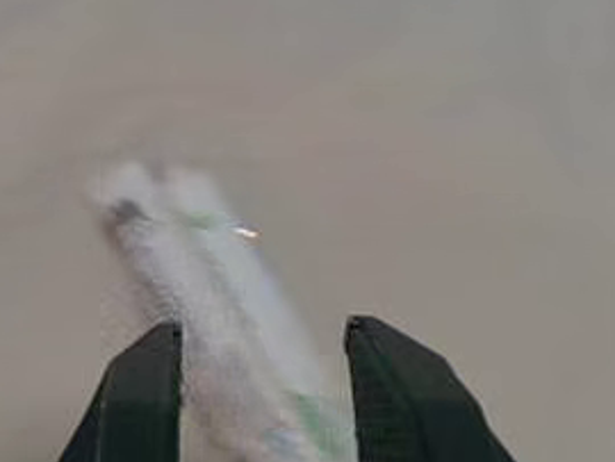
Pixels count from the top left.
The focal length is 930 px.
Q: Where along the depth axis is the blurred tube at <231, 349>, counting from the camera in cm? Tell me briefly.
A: Somewhere near 26.2 centimeters.
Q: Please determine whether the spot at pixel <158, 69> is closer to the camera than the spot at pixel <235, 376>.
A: nope
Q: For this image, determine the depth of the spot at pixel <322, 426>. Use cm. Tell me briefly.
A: The depth is 25.1 centimeters.
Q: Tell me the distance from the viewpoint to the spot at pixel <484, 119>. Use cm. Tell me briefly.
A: The spot at pixel <484, 119> sits about 32.2 centimeters away.
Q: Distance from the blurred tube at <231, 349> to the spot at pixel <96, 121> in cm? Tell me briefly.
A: They're about 11.0 centimeters apart.
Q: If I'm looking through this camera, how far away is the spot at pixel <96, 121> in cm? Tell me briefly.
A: Looks like 32.3 centimeters.
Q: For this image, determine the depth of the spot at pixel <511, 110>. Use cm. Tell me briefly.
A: Maybe 32.5 centimeters.
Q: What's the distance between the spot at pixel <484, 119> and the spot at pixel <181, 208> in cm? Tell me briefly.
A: About 10.8 centimeters.
